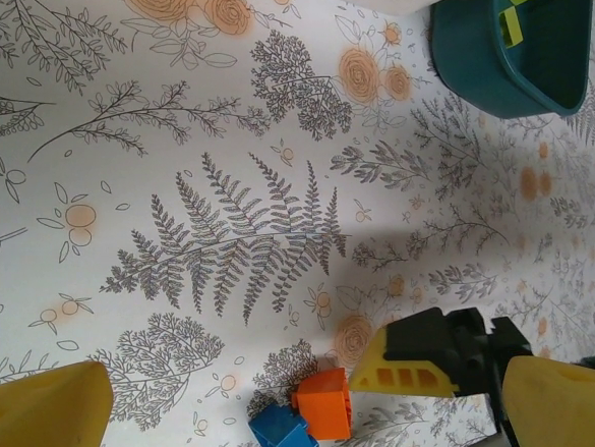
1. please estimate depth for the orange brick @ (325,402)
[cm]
23.7 centimetres.
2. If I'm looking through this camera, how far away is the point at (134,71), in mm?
205 millimetres.
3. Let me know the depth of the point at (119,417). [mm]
195 millimetres.
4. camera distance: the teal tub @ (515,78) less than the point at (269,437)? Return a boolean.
False
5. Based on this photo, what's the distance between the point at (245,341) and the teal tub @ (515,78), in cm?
27.2 centimetres.
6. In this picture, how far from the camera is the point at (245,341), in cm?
23.5 centimetres.
